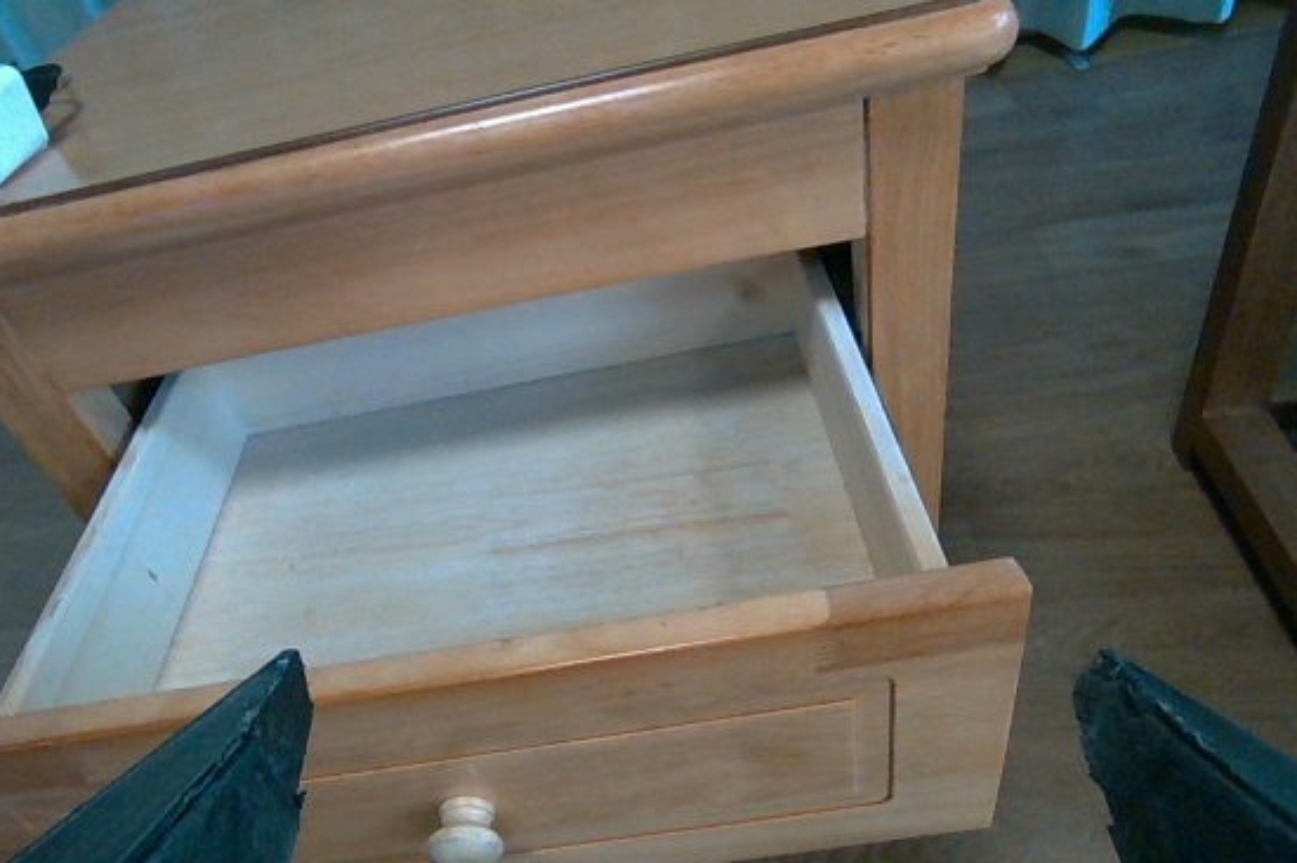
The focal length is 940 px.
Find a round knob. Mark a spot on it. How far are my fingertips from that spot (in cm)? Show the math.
Where the fingertips would meet: at (674, 674), depth: about 10.0 cm
Round knob: at (465, 847), depth: about 30.3 cm
Forward = object depth - fingertip depth = 30.3 - 10.0 = 20.3 cm
Right of the fingertips: about -5.2 cm
Down from the fingertips: about 10.2 cm
Distance = sqrt(forward^2 + right^2 + down^2) = sqrt(20.3^2 + (-5.2)^2 + 10.2^2) = 23.3 cm
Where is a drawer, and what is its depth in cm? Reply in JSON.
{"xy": [595, 560], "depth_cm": 44.0}
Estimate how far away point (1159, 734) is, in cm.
8.6
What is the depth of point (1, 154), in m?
0.40
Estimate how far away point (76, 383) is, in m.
0.44
